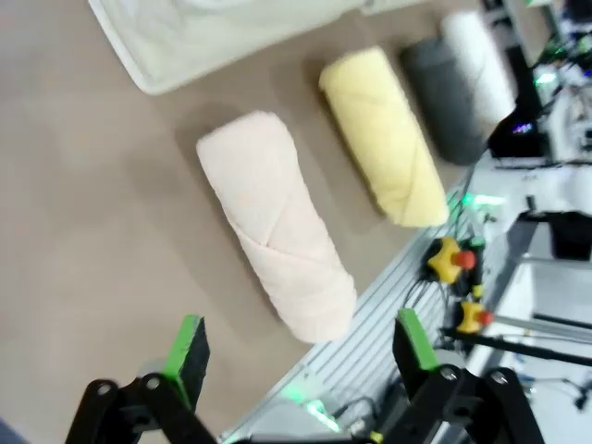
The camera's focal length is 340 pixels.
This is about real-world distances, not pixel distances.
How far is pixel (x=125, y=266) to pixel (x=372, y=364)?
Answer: 21 inches.
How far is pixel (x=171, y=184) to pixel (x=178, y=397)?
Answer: 9 inches.
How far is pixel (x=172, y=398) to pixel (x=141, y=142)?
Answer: 9 inches.
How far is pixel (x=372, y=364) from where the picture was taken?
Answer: 25 inches.
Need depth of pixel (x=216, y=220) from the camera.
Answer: 12 inches.
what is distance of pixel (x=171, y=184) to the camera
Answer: 11 inches.
